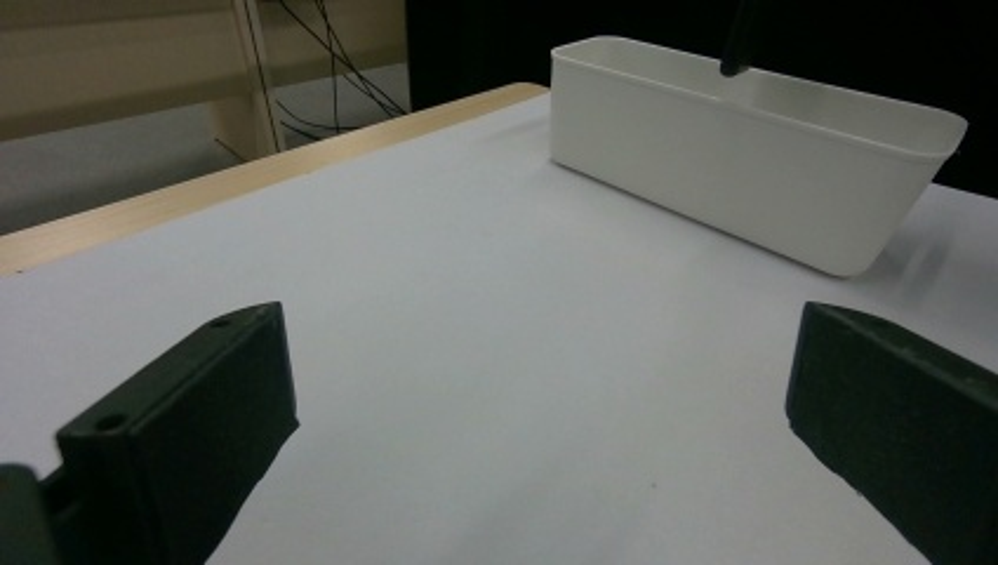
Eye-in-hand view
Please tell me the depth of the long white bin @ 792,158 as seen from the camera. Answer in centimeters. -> The long white bin @ 792,158 sits about 32.3 centimeters away.
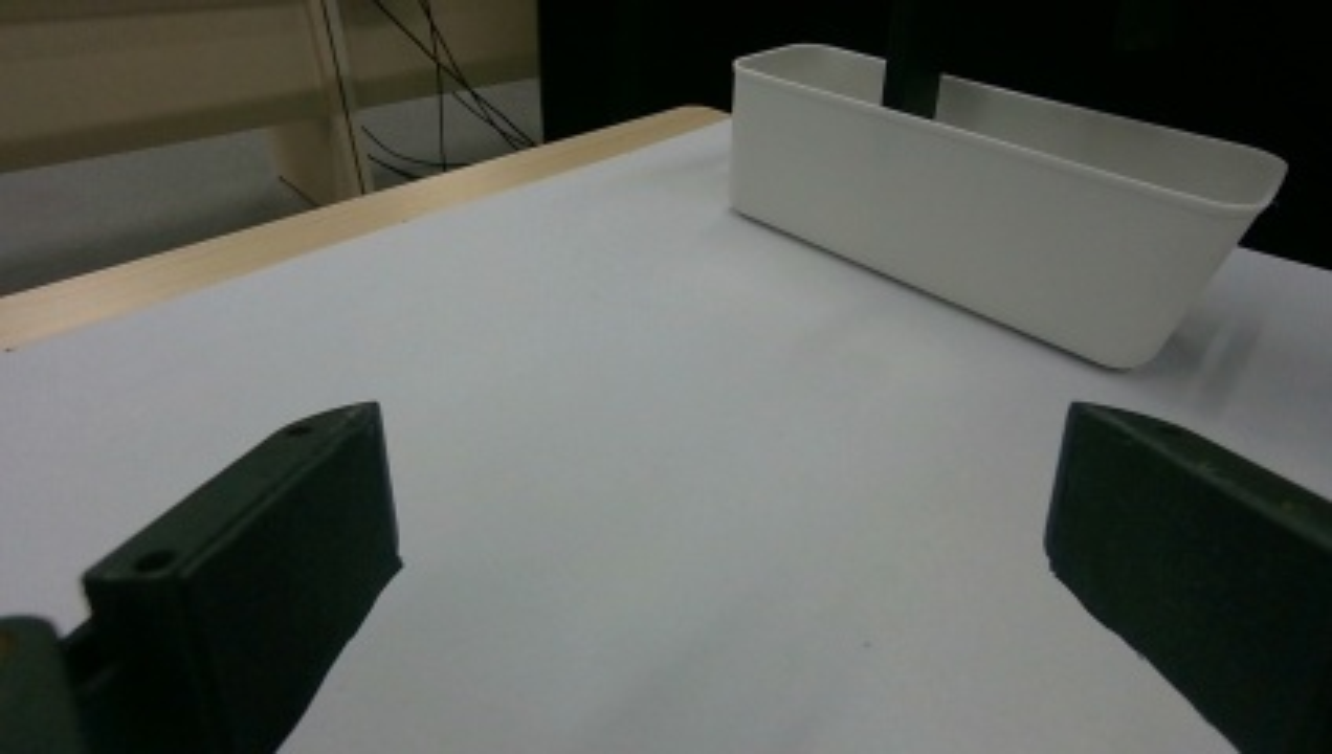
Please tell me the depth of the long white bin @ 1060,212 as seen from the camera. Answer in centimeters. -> The long white bin @ 1060,212 sits about 32.1 centimeters away.
